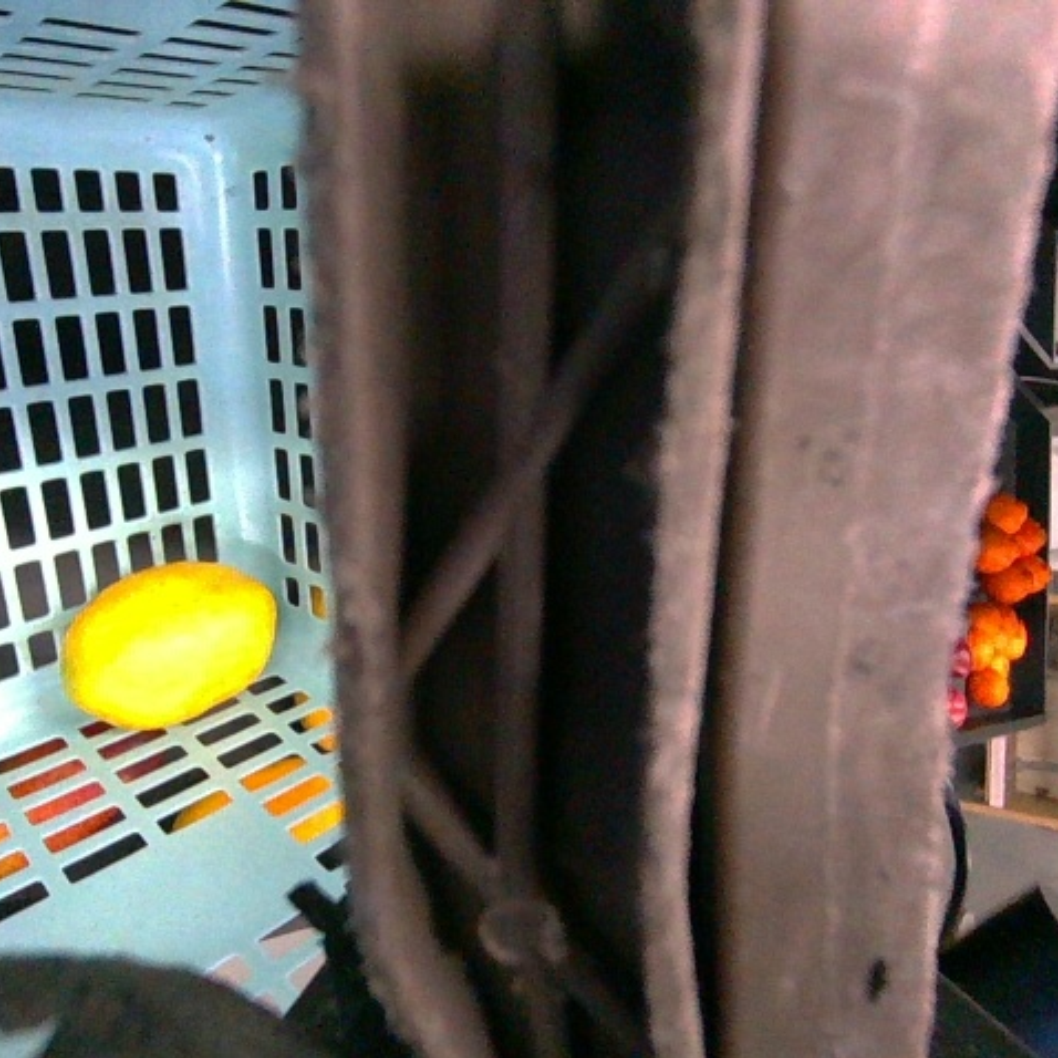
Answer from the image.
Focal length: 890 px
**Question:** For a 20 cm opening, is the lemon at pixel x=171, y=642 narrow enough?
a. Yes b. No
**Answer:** a. Yes

